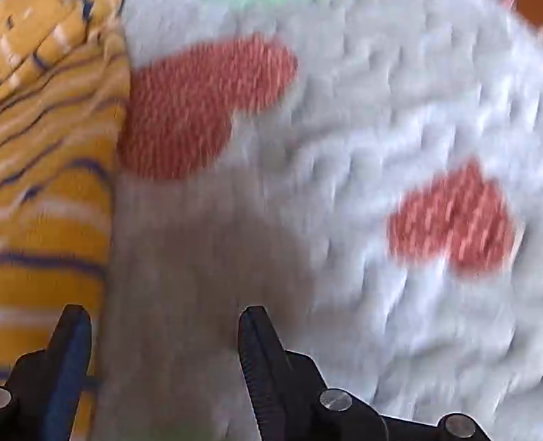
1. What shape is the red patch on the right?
A heart
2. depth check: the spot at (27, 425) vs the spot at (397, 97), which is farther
spot at (397, 97)
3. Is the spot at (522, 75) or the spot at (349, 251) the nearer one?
spot at (349, 251)
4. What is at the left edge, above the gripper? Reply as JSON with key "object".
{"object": "yellow striped cloth"}
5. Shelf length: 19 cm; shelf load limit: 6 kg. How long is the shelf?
19 cm
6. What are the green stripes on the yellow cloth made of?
The clear stripes on the yellow cloth are dark blue and white, not green, and their material can't be confirmed from the photo.
